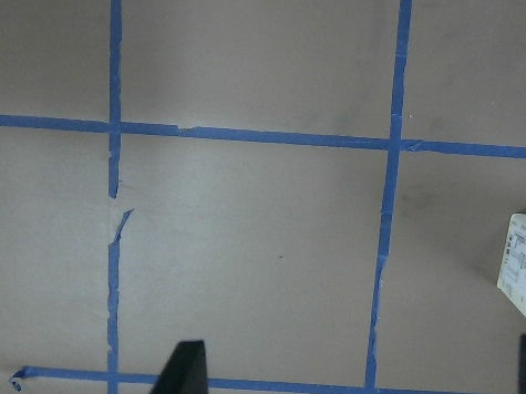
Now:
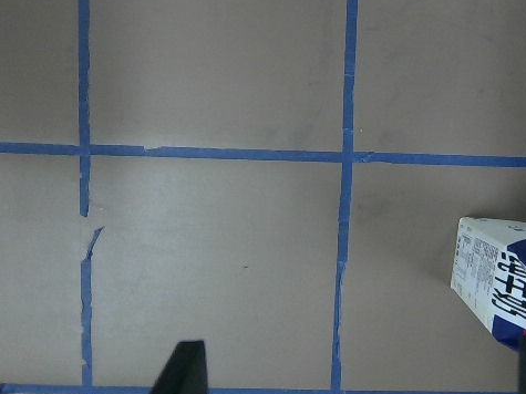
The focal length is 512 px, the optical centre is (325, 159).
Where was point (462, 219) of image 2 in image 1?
[514, 216]
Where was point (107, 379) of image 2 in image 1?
[133, 366]
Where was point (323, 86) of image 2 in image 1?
[372, 68]
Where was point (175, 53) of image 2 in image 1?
[213, 26]
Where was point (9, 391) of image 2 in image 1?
[33, 374]
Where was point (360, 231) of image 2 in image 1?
[404, 224]
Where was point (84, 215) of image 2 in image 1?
[113, 196]
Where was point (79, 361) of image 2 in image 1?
[105, 347]
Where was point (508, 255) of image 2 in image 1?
out of view
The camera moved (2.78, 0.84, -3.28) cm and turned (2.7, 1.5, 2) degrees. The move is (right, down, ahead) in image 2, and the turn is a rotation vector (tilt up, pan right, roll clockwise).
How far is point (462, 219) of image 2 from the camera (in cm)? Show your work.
Same point in image 1: (514, 216)
Lens distortion: small
Without the rotation = (514, 216) rotated by (-2.7, -1.5, -2) degrees = (502, 234)
Disparity in x = 502 − 462 = 40 px
Pixels from centre = 502 − 325 = 177 px
Depth = (focal length × move right − pixels from centre × move ahead) / disparity = (512 × 2.78 − 177 × (-3.28)) / 40 = (1423.36 − (-580.56)) / 40 = 2003.92 / 40 = 50.1 cm
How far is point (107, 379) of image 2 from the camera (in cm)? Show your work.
Same point in image 1: (133, 366)
Lens distortion: small
Without the rotation = (133, 366) rotated by (-2.7, -1.5, -2) degrees = (121, 404)
Disparity in y = 404 − 379 = 25 px
Pixels from centre = 404 − 159 = 245 px
Depth = (focal length × move down − pixels from centre × move ahead) / disparity = (512 × 0.84 − 245 × (-3.28)) / 25 = (430.08 − (-803.6)) / 25 = 1233.68 / 25 = 49.3 cm
